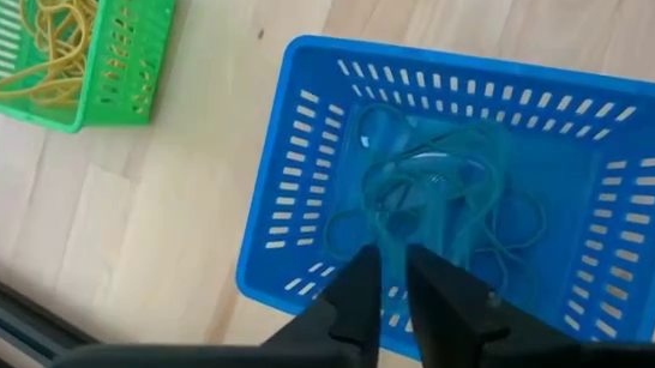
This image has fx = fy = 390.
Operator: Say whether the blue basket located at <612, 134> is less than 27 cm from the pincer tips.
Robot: yes
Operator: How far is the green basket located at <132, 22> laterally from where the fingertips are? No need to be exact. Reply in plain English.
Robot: 13 cm left to line up with the green basket located at <132, 22>.
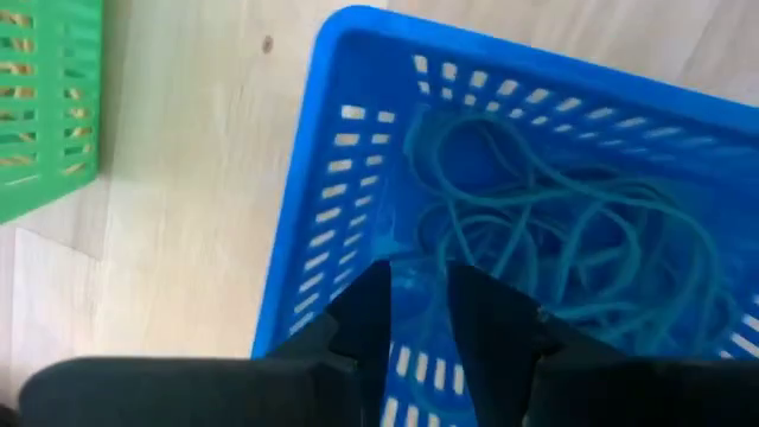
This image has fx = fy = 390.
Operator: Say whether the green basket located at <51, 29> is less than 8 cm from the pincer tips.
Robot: no
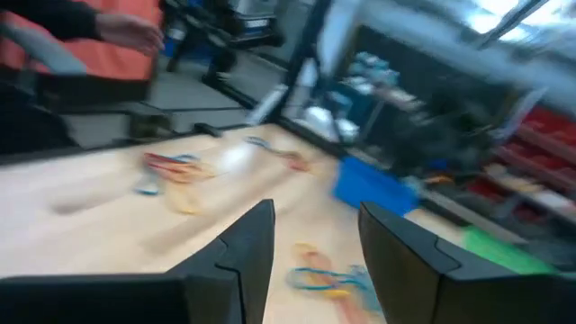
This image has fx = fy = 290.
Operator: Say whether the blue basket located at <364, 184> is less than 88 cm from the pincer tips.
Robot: yes
